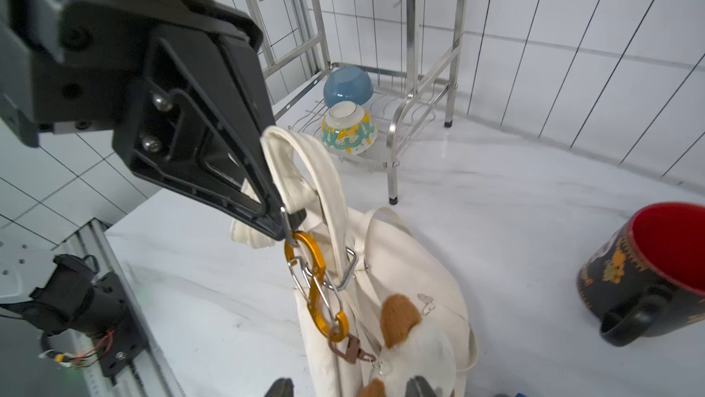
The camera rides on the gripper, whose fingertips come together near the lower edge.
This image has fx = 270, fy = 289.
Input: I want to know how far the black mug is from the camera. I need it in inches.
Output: 11.8 in
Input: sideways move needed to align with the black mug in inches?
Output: right: 13.8 in
